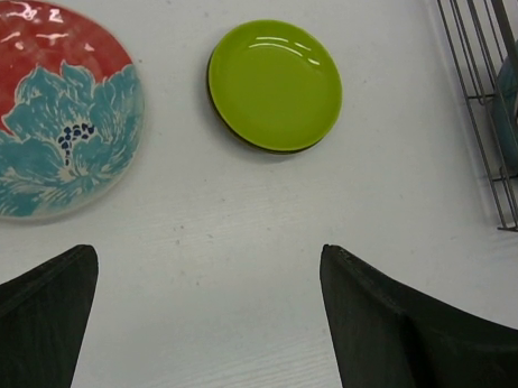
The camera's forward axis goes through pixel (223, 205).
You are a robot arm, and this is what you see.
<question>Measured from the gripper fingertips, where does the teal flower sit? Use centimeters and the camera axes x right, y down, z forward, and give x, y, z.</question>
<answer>(-13.7, -9.2, 27.3)</answer>
